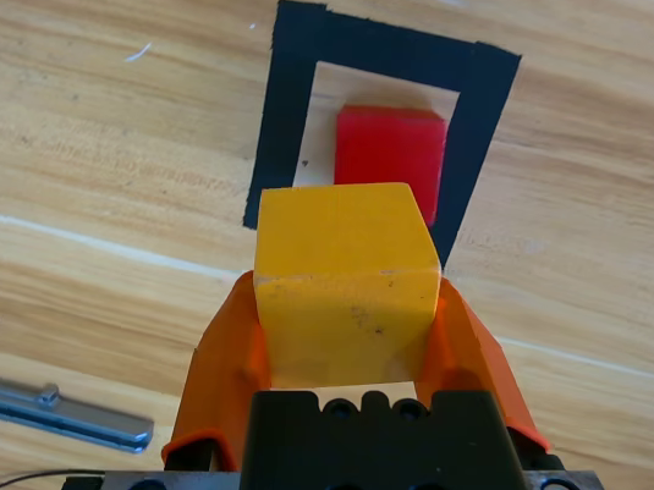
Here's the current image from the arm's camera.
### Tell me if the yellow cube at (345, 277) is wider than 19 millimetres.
yes

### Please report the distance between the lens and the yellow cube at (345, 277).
roughly 112 millimetres

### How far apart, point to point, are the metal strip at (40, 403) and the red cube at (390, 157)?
roughly 258 millimetres

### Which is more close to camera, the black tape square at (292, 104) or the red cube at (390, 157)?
the red cube

